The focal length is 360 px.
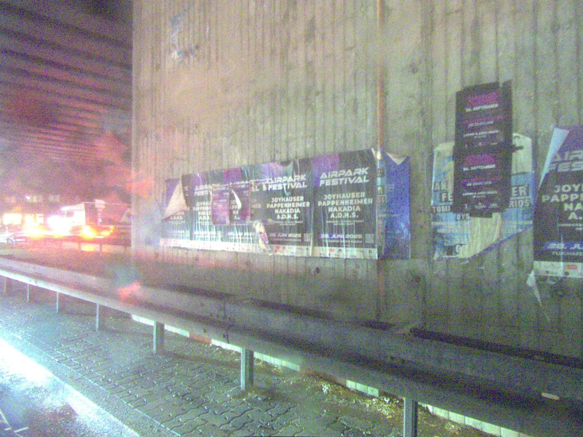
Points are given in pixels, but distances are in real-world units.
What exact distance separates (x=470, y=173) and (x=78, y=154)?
2014cm

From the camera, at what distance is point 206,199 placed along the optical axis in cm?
400

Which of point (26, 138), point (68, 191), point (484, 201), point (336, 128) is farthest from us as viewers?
point (68, 191)

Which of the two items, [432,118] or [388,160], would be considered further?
[388,160]

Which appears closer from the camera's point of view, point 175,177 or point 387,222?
point 387,222

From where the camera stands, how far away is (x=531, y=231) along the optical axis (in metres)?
2.19

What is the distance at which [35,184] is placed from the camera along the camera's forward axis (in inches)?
2214

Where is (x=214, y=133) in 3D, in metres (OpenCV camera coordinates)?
(-0.83, -0.90, 3.90)

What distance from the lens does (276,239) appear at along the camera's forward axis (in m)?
3.39

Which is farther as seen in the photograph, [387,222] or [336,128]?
[336,128]

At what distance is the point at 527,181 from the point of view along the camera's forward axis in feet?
7.17

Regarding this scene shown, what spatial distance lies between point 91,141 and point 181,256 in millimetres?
14295

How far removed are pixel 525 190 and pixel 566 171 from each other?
22cm

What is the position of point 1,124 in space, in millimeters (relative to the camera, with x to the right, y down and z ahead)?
(-10548, -3316, 12868)

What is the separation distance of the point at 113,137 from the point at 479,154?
15.2 meters

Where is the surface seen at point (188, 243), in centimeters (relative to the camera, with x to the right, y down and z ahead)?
(-119, 28, 416)

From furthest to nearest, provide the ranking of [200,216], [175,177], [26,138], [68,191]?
[68,191] → [26,138] → [175,177] → [200,216]

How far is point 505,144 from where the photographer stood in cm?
226

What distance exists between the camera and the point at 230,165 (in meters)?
3.76

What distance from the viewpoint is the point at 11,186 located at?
2256 inches

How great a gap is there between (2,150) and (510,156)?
21.3 metres

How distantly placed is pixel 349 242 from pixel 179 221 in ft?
7.50

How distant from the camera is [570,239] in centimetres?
207
